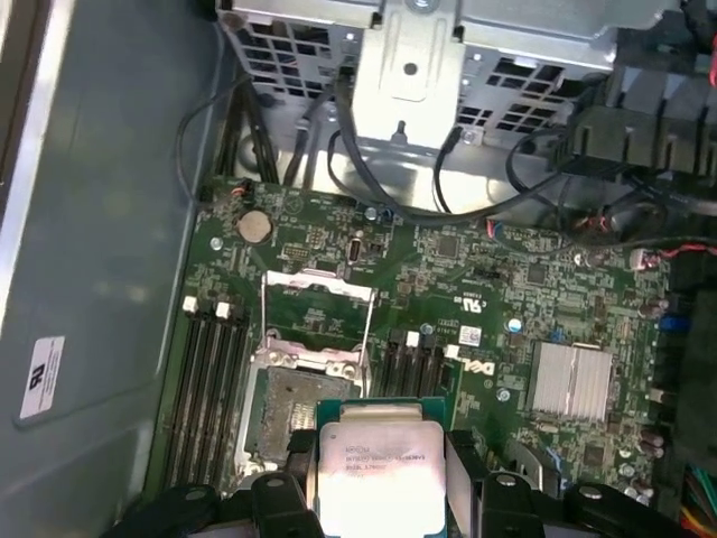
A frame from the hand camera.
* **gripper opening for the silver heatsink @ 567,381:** 46 mm
